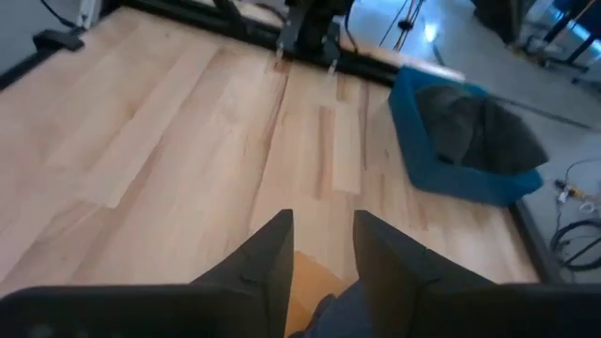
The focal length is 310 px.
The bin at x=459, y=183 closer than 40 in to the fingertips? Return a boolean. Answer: true
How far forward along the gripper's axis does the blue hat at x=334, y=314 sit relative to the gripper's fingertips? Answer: 3.1 in along the approach axis.
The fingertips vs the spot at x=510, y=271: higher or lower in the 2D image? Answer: The fingertips are higher in the 2D image.
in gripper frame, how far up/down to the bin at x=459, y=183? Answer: The up/down offset of the bin at x=459, y=183 from the tool axis, in the tool frame, is 4.3 in down.
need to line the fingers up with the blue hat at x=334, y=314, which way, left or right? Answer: That's right.
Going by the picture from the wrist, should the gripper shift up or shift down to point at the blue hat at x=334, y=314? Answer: Head down to aim at the blue hat at x=334, y=314.
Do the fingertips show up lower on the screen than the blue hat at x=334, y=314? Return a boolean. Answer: False.
